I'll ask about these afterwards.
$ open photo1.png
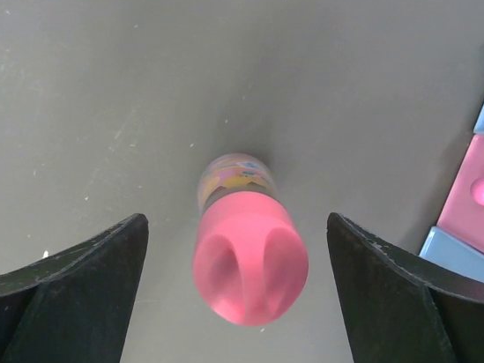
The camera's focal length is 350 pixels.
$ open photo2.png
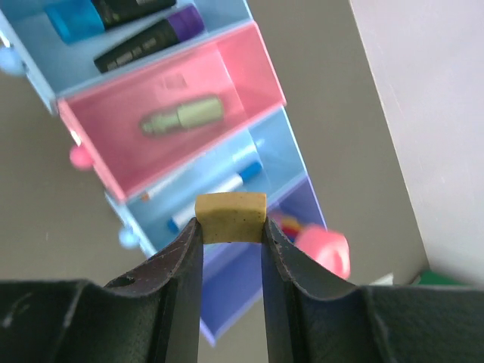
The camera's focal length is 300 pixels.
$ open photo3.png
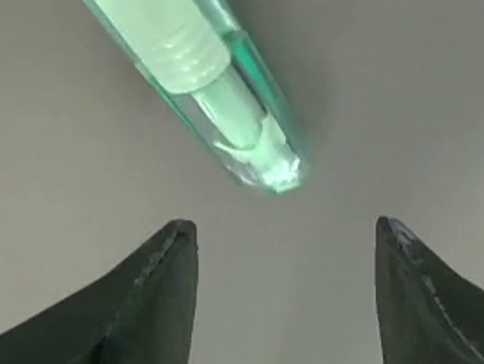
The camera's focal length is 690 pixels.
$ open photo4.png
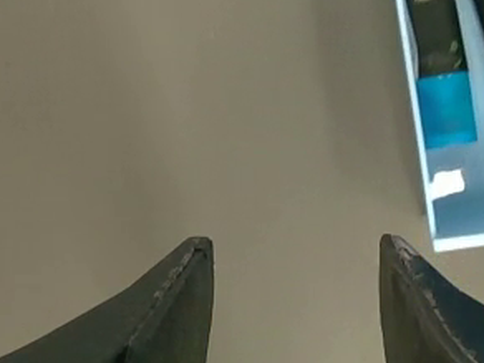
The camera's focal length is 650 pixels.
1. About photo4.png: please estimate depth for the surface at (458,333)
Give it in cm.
8.6
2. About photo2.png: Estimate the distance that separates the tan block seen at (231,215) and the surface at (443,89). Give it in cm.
40.6
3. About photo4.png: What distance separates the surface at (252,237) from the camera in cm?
32.2
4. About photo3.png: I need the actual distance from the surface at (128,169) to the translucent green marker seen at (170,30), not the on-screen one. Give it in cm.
5.3
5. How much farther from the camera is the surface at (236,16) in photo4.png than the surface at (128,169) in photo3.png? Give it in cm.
12.4
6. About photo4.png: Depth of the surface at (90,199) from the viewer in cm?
33.4
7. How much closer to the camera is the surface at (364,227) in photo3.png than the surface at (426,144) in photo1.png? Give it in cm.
5.1
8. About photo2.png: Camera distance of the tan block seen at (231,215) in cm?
13.2
